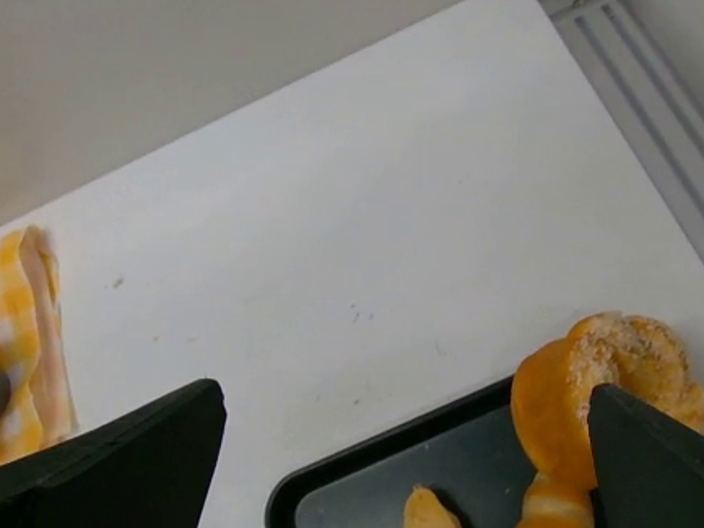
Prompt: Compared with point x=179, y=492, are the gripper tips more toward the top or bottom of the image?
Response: top

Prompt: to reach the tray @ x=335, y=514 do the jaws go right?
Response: no

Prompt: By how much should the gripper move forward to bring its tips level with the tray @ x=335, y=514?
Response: approx. 5.3 inches

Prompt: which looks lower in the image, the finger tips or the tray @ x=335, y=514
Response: the tray @ x=335, y=514

